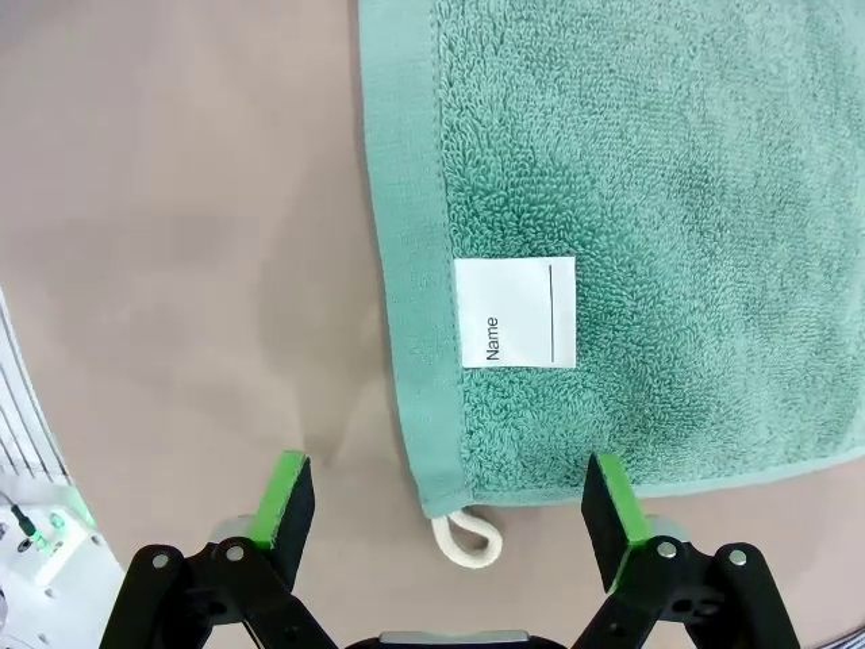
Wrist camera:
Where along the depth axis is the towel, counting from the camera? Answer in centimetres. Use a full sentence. The towel sits 11.7 centimeters from the camera.
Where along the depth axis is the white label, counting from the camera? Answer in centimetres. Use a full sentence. The distance between the lens and the white label is 13.0 centimeters.
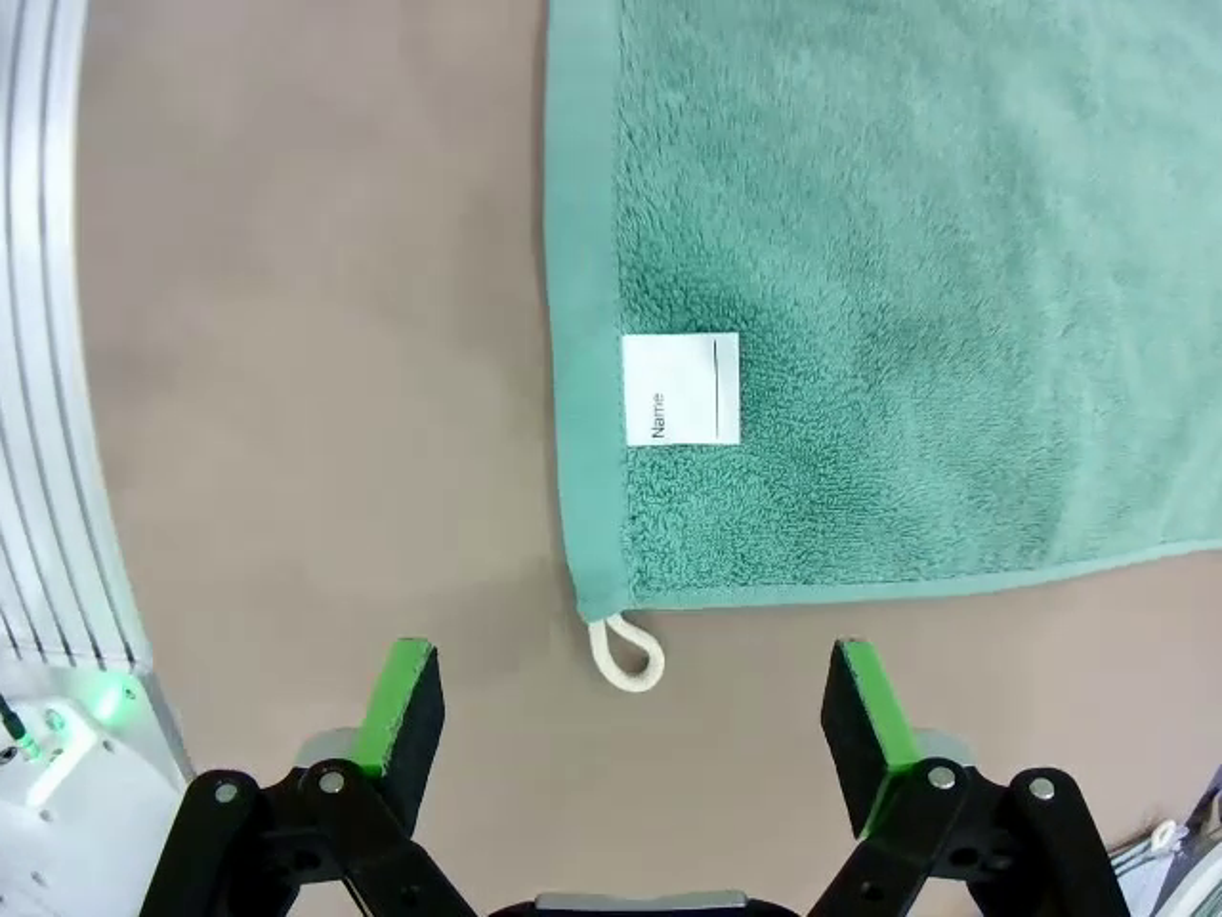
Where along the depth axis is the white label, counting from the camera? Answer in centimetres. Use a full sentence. The white label sits 18.6 centimeters from the camera.
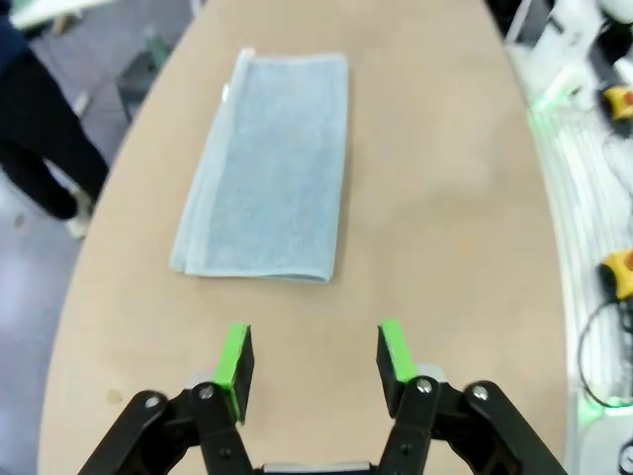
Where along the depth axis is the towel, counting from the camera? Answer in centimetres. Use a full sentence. The towel sits 42.6 centimeters from the camera.
